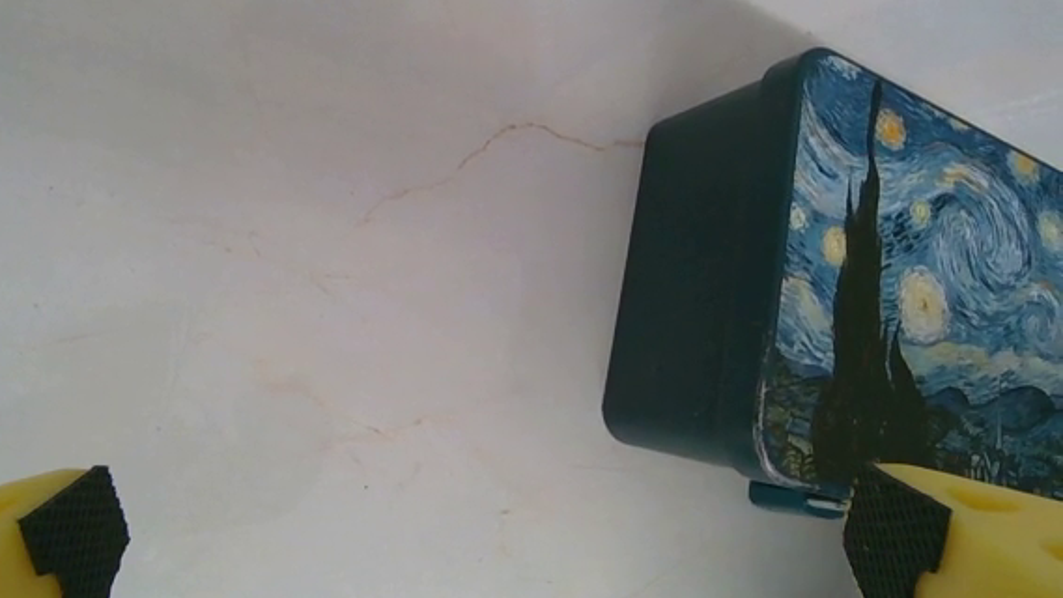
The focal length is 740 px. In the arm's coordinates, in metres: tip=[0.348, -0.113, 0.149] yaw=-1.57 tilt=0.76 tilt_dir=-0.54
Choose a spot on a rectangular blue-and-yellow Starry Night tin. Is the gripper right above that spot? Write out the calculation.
Rectangular blue-and-yellow Starry Night tin: at (877, 288)
Going straight down, the gripper lands at: (274, 431)
Error right in the image ≈ 0.158 m
Error up in the image ≈ 0.040 m
Image right, in the arm's axes = (cos(yaw), sin(yaw)) = (cos(-1.57), sin(-1.57)) = (0.001, -1.000)
Image up, in the arm's axes = (-sin(yaw), cos(yaw)) = (1.000, 0.001)
Move = error right × image right + error up × image up = 0.158 × (0.001, -1.000) + 0.040 × (1.000, 0.001) = (0.040, -0.158) m
New position = tip + move = (0.348, -0.113) + (0.040, -0.158) = (0.388, -0.271) m
Length of the move = √(0.040² + (-0.158)²) = 0.163 m
Lined up (within 0.02 m)? 0.163 ≥ 0.02, so no
